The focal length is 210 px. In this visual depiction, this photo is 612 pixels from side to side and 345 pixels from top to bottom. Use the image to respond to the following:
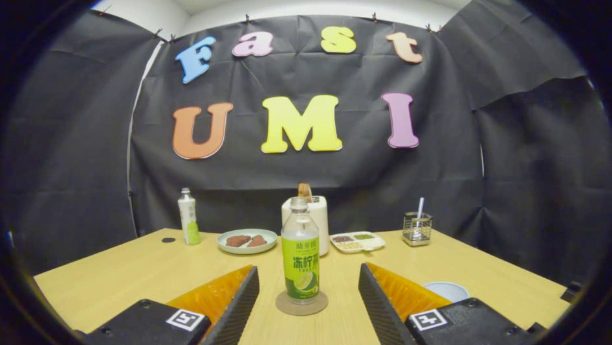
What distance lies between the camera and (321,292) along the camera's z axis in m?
0.33

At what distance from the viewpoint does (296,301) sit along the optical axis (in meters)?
0.29

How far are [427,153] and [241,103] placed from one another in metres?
0.90

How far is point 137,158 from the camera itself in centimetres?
78.1

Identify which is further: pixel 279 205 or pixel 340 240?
pixel 279 205

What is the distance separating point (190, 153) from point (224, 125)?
0.677 feet

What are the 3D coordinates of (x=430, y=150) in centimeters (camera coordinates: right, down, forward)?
(58.4, -12.7, 85.3)

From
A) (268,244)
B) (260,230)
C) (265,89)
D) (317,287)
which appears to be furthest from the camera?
(265,89)

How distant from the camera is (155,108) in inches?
32.42

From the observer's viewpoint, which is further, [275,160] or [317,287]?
[275,160]

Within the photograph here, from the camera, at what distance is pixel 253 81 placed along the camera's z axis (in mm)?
879

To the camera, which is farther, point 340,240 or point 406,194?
point 406,194

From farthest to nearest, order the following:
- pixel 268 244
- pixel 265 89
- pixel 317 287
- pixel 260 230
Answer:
pixel 265 89
pixel 260 230
pixel 268 244
pixel 317 287

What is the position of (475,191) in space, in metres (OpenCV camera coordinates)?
(0.842, 0.091, 0.773)

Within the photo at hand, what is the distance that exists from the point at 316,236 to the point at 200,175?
0.71 metres

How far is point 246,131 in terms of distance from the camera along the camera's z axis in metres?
0.86

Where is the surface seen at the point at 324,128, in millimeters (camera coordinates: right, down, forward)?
(74, -211, 859)

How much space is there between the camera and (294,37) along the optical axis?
0.90 m

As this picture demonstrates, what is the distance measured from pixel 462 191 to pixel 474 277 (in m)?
0.67

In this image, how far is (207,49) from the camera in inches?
34.76

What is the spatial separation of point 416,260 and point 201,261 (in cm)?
56.1

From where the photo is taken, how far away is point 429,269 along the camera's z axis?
0.37m

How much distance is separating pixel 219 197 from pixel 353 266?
0.63 m
